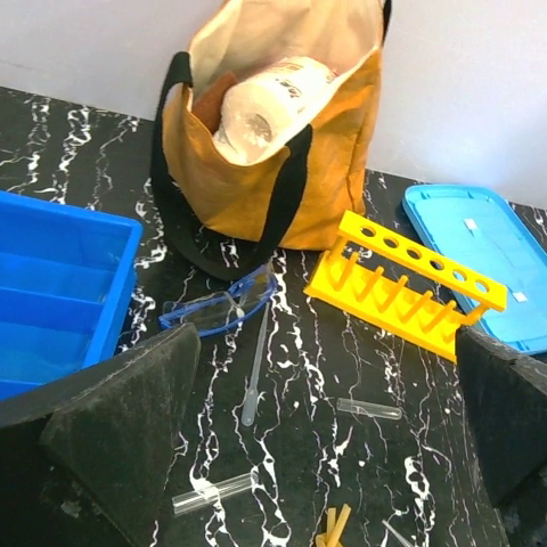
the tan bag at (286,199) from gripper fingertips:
0.315m.
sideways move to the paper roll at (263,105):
Left by 0.071m.
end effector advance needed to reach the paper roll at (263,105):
0.364m.
